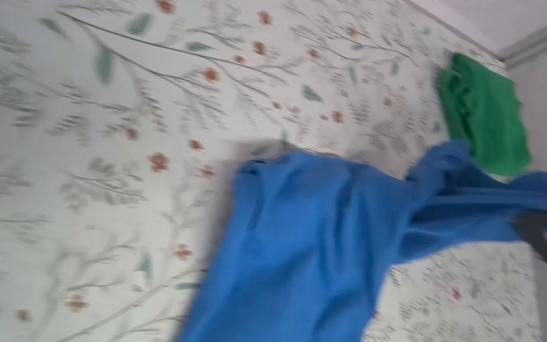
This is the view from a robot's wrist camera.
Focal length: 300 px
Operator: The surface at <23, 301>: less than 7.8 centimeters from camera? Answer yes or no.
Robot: No
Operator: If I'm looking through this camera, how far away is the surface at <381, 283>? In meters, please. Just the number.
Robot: 0.317
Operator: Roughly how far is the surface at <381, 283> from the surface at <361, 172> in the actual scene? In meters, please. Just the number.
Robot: 0.118
